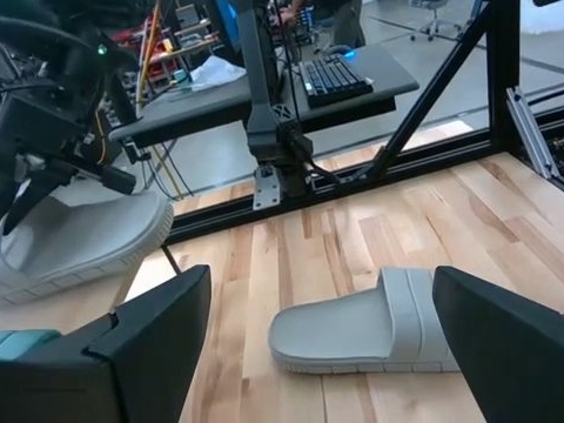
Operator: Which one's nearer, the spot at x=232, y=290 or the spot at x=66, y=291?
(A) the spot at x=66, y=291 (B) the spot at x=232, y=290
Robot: A
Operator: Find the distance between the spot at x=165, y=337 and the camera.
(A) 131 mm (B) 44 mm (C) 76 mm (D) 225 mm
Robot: C
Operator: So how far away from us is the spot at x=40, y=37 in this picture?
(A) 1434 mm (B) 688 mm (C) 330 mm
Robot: C
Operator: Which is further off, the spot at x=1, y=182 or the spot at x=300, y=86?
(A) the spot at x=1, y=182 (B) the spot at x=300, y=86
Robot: B
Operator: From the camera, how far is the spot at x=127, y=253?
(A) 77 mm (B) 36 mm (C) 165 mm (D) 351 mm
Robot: D
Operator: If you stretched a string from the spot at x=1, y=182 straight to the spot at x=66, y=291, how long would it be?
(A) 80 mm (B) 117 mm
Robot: B
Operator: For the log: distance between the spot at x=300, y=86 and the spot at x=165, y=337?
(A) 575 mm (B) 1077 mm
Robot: B
